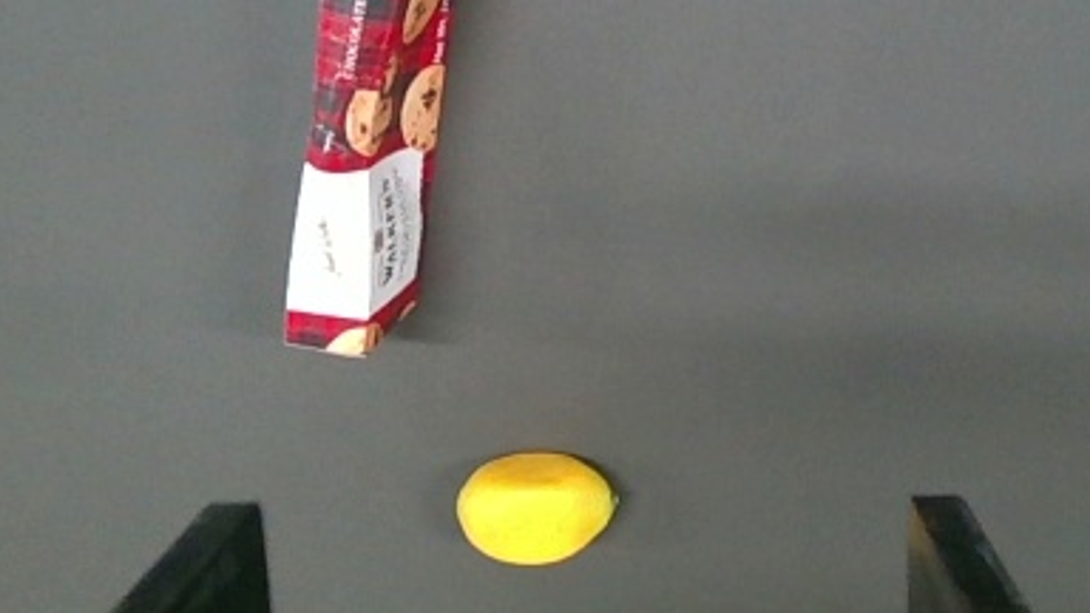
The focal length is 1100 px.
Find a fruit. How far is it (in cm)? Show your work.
Position in the image: (535, 509)
Endpoints: (455, 509), (617, 509)
Span in pixels = 617 - 455 = 162 px
True span ≈ 8.3 cm
Depth = focal length * true span / span in pixels = 1100 * 8.3 / 162 = 56.4 cm
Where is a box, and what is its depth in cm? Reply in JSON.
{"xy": [381, 95], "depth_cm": 48.4}
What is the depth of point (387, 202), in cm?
50.6
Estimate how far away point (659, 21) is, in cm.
54.7
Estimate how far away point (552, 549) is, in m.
0.564
